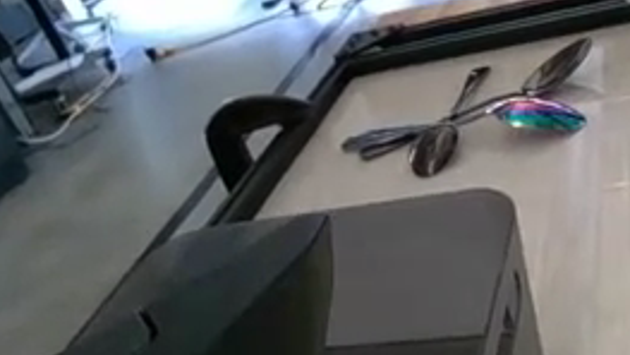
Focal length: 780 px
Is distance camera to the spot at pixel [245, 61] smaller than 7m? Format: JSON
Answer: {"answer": true}
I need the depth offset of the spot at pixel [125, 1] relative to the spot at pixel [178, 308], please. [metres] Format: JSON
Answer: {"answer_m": 4.153}
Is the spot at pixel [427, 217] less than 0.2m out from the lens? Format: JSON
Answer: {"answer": false}
